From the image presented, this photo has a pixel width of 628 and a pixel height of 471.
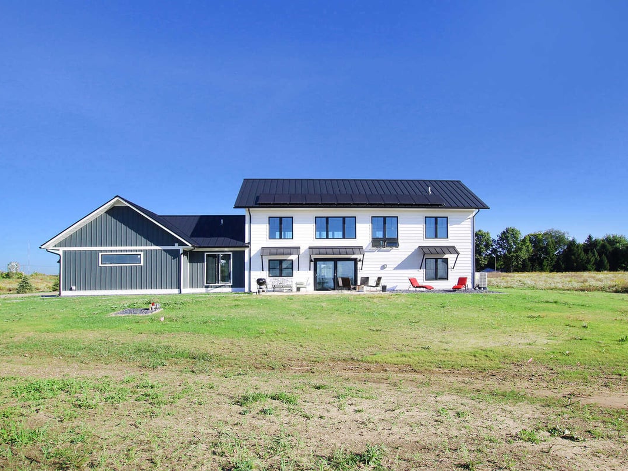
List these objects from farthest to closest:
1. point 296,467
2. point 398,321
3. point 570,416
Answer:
point 398,321 → point 570,416 → point 296,467

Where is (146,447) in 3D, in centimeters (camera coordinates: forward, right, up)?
(380, -155, -197)

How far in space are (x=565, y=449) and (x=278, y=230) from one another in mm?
22923

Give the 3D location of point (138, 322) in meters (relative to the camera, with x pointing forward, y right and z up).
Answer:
(11.48, -4.91, -2.44)

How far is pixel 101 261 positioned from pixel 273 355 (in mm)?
20318

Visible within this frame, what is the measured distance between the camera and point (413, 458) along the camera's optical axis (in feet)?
11.8

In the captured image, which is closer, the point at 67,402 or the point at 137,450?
the point at 137,450

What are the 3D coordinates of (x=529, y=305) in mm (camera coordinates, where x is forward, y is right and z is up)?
(16092, 8652, -2810)

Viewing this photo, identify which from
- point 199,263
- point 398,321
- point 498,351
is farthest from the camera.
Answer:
point 199,263

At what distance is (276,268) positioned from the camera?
25856 millimetres

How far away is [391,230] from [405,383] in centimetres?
2123

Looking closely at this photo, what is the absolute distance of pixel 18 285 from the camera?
30.9 meters

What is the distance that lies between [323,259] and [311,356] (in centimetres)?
1886

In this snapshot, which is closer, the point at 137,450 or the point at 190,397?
the point at 137,450

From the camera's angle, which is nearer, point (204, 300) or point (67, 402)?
point (67, 402)

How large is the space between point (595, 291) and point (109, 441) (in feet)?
102

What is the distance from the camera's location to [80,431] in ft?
13.6

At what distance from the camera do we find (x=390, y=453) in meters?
3.66

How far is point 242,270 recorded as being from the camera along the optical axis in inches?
1017

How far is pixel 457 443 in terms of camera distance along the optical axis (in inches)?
151

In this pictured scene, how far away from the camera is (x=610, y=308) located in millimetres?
15344

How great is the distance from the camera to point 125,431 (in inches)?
163

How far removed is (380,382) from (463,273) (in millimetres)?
22808
